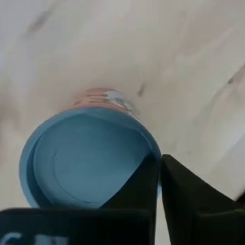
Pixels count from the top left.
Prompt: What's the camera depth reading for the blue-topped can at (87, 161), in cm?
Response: Around 11.9 centimeters.

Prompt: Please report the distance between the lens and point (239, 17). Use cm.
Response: Around 16.7 centimeters.

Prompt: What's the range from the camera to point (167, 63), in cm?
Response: Around 17.4 centimeters.

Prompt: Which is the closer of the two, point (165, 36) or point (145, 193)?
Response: Point (145, 193).

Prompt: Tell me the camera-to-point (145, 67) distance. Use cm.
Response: Around 17.4 centimeters.

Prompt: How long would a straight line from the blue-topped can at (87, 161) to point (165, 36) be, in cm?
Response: Around 11.2 centimeters.

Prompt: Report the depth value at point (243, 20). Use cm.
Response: Around 16.8 centimeters.

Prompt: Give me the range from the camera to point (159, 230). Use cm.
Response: Around 22.4 centimeters.

